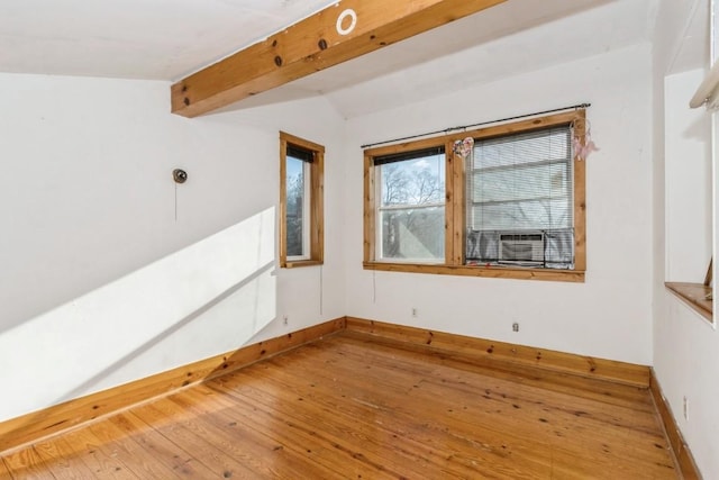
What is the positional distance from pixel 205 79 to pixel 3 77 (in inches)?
42.6

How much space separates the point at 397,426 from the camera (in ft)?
7.21

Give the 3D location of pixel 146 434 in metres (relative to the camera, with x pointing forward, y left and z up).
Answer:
(2.14, 1.33, -1.21)

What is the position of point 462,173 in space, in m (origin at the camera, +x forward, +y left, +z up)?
(3.68, -1.10, 0.71)

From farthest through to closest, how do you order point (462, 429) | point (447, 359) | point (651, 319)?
point (447, 359) > point (651, 319) > point (462, 429)

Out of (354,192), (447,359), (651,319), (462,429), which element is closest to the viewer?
(462,429)

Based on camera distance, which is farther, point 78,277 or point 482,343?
point 482,343

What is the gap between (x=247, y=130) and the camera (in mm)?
3363

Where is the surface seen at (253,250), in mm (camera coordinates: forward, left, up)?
(3373, 1042, -99)

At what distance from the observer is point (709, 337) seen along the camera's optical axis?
143 cm

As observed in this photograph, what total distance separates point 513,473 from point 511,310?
183 cm

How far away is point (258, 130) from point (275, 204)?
75 centimetres

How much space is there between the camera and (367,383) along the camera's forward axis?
9.34 feet

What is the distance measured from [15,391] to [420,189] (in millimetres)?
3754

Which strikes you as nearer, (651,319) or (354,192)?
(651,319)

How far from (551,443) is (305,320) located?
8.64ft

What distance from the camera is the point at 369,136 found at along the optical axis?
4398mm

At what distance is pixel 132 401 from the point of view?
2504 mm

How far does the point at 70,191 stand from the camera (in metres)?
2.25

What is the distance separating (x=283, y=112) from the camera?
147 inches

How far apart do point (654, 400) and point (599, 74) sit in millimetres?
2629

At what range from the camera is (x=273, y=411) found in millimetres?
2383
